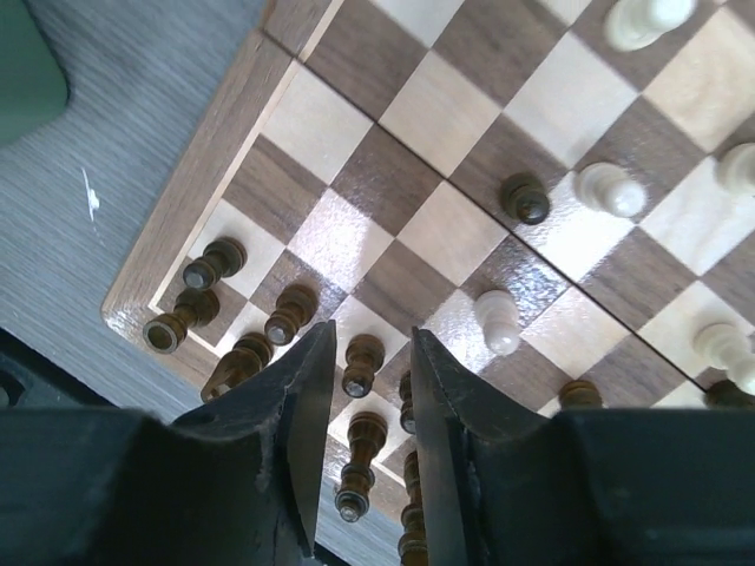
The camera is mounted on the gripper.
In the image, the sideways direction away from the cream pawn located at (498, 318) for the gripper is left.
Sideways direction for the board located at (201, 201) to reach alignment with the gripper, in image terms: right.
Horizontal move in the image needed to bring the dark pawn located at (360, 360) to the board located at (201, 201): left.
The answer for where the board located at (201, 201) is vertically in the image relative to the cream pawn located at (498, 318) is up.
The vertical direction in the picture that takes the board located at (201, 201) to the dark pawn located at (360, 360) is down.
